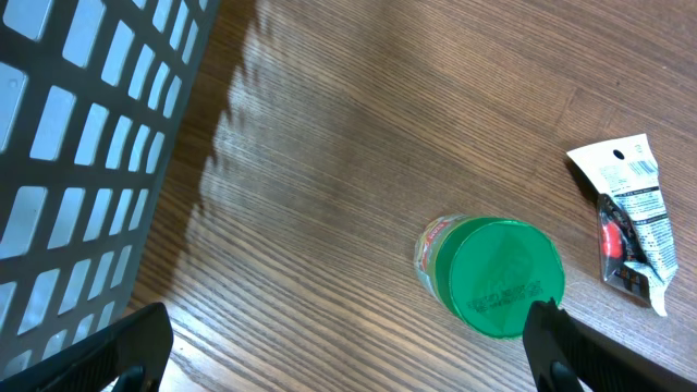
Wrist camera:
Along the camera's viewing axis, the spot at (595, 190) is two hundred eighty-two millimetres out.
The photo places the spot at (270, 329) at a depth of two hundred seventy millimetres.
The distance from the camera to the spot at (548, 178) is two hundred eighty-one millimetres.
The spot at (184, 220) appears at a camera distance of two hundred sixty-nine millimetres.
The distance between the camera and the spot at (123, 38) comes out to one hundred fifty-three millimetres.
